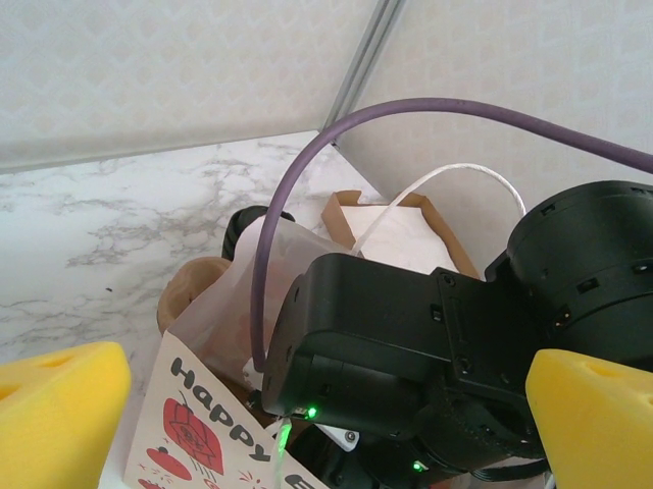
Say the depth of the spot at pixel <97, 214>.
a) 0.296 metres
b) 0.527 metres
b
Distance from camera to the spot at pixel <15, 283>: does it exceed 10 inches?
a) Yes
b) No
a
